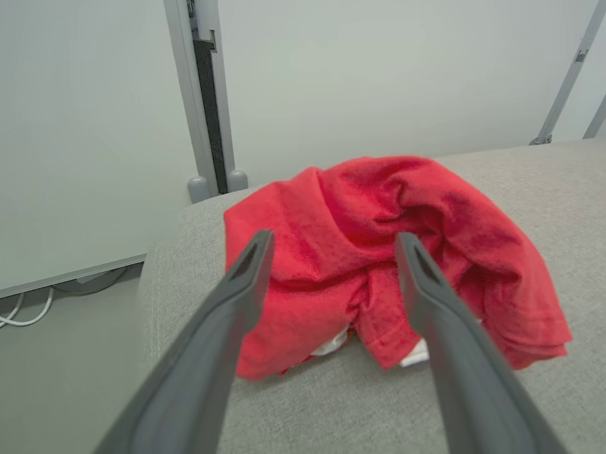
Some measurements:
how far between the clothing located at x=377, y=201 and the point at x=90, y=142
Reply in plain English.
Approximately 54.8 centimetres.
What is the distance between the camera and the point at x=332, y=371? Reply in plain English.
19.8 centimetres or so.
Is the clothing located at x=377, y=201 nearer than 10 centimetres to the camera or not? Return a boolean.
false
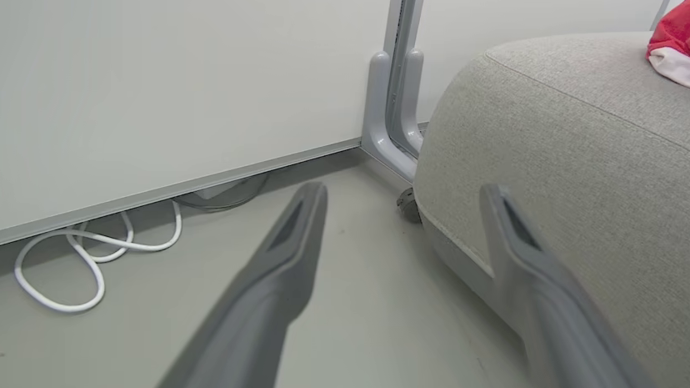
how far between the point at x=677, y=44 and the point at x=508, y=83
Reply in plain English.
Approximately 16.4 centimetres.
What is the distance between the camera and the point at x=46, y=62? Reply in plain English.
44.9 centimetres or so.
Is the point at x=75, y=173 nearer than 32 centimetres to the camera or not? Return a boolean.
false
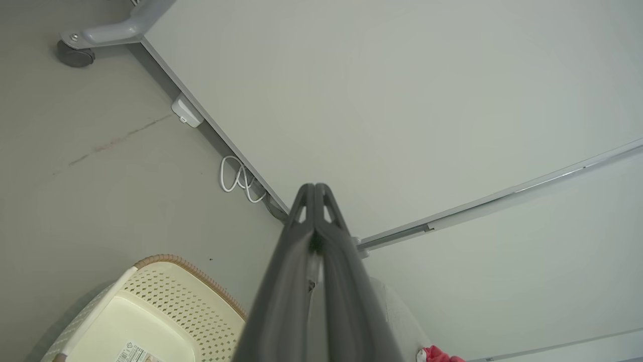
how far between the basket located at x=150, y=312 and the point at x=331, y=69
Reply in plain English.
Approximately 66.5 centimetres.
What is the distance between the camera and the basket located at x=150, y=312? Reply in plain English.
44.5 centimetres or so.
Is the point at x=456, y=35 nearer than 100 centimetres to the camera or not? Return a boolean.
true
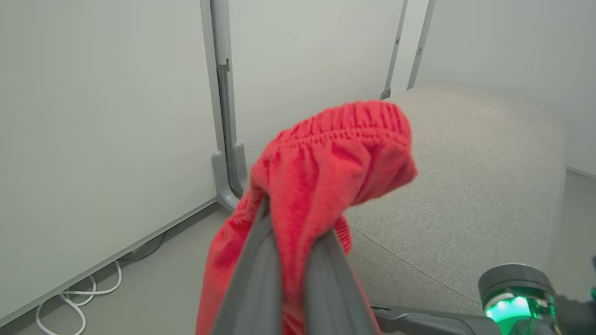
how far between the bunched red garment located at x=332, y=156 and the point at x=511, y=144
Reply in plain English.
Approximately 76.2 centimetres.
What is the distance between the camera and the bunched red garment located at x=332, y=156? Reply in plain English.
7.0 centimetres or so.
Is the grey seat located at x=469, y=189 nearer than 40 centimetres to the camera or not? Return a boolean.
false
